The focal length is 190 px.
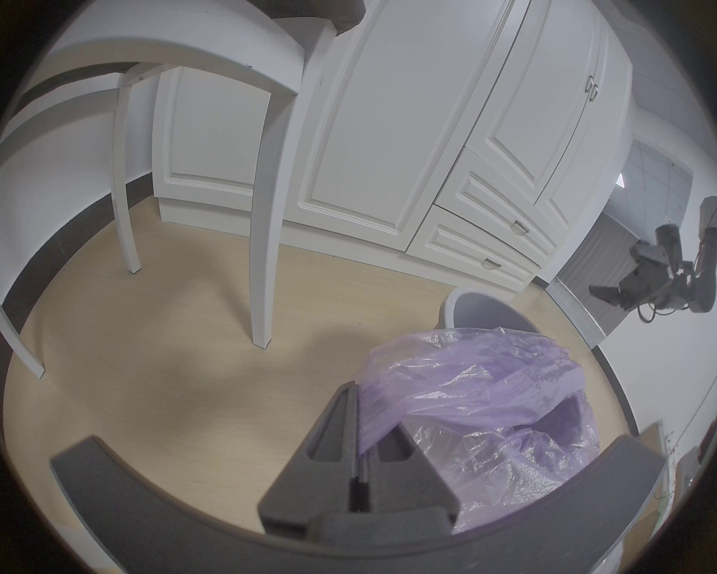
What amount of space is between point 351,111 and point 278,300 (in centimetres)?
45.4

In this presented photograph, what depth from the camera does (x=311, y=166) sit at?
41.5cm

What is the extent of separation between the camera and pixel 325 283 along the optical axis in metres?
0.506

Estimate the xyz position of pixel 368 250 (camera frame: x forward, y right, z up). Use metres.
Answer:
(0.615, 0.035, 0.120)

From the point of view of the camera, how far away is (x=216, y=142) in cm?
32.6

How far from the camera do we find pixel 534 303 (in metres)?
1.156

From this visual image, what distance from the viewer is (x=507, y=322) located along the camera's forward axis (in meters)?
0.234

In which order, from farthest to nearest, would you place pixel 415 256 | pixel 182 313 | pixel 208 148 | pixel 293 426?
pixel 415 256
pixel 208 148
pixel 182 313
pixel 293 426

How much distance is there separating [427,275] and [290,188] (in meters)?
0.554

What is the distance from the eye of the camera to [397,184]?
469mm

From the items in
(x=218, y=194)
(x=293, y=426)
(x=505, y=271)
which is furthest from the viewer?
(x=505, y=271)

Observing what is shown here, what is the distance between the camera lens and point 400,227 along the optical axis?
0.561 metres

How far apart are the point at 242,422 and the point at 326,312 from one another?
27.2 centimetres

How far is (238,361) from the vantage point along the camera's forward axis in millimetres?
276

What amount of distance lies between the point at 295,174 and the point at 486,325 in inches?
19.95

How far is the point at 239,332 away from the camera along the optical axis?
1.032ft

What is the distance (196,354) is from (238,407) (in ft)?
0.376

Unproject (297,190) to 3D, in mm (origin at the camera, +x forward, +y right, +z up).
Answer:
(449, -153, 249)

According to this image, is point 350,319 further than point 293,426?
Yes

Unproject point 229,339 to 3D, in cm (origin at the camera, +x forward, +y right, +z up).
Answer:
(29.7, -22.5, -9.1)

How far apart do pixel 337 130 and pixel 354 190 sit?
0.153 meters

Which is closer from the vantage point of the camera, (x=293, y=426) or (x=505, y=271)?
(x=293, y=426)
